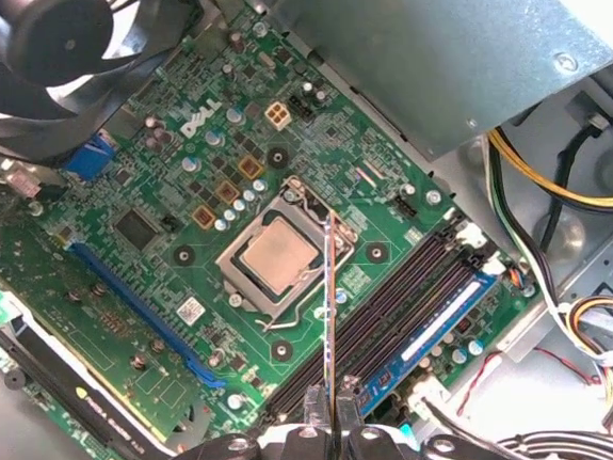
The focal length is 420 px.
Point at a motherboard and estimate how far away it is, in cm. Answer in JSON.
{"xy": [164, 274], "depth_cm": 23.5}
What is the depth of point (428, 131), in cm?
20.7
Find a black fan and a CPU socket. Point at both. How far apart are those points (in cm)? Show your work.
Black fan: pixel (36, 30), depth ≈ 12.2 cm
CPU socket: pixel (271, 264), depth ≈ 22.8 cm
Offset in the image plane ≈ 9.6 cm
Depth offset = 22.8 − 12.2 = 10.6 cm
Straight-line distance = √(offset in the image plane² + depth offset²) = √(9.6² + 10.6²) = 14.3 cm
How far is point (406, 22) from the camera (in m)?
0.14
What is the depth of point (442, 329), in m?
0.20
